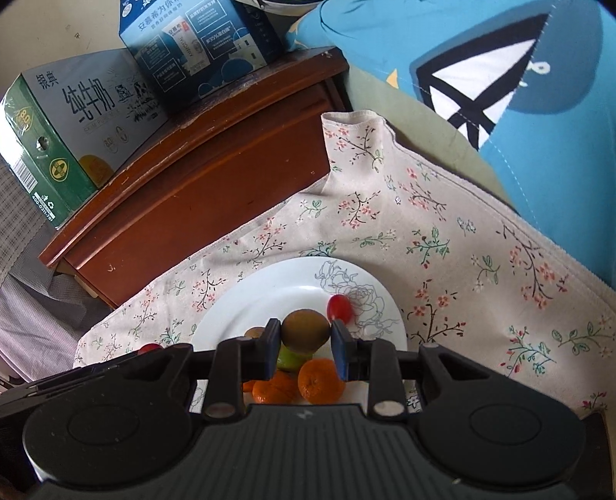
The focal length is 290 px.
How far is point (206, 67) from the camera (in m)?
0.402
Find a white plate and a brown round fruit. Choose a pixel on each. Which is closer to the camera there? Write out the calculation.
White plate: at (283, 287), depth ≈ 27.8 cm
Brown round fruit: at (304, 330), depth ≈ 13.5 cm
Comparison: 13.5 < 27.8
Closer to the camera: brown round fruit
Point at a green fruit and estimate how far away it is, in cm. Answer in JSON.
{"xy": [289, 362], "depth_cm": 20.1}
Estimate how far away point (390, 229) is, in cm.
27.3
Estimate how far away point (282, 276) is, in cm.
28.3
